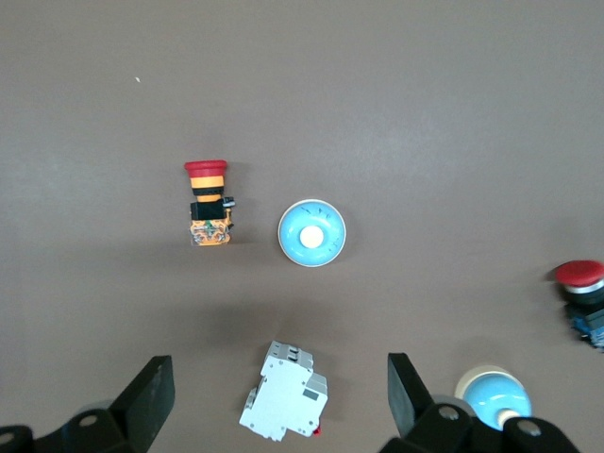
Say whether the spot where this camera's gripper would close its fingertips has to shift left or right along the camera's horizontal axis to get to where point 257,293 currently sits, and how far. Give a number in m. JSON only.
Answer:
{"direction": "left", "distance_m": 0.035}

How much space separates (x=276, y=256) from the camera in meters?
0.357

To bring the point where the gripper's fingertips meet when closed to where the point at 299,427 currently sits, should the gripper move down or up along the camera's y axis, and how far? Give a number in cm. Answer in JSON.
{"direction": "down", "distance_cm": 12.4}

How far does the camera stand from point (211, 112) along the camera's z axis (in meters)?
0.346

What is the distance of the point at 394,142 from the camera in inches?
13.54

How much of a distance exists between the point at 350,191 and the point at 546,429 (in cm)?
27.1

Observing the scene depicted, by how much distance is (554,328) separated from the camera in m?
0.355

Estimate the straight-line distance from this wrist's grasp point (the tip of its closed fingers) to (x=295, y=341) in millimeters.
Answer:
207

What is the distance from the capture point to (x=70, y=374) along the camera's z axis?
374 mm

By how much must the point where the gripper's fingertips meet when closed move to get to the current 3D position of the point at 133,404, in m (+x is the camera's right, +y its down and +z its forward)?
(-0.043, -0.004, -0.049)

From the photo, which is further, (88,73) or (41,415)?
(41,415)

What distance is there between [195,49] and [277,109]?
95 millimetres

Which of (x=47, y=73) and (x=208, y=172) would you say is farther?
(x=47, y=73)

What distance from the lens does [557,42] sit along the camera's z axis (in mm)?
331

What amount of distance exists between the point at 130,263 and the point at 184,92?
17.6 cm

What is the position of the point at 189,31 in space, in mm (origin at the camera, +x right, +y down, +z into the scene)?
(-108, -185, 340)

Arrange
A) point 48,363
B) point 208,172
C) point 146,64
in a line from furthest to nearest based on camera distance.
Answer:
point 48,363 → point 146,64 → point 208,172

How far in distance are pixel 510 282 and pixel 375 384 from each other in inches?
6.55

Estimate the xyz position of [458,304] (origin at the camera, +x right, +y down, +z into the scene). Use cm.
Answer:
(15.1, 7.5, 35.6)

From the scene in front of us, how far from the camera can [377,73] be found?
33.9 centimetres

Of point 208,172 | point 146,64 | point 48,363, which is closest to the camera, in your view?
point 208,172

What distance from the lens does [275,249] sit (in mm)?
357

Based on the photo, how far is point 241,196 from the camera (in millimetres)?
353

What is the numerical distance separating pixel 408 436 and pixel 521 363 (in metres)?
0.339

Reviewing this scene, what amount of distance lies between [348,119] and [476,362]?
27.0cm

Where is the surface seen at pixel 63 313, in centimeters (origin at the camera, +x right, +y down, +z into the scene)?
(-24.5, 8.7, 36.9)
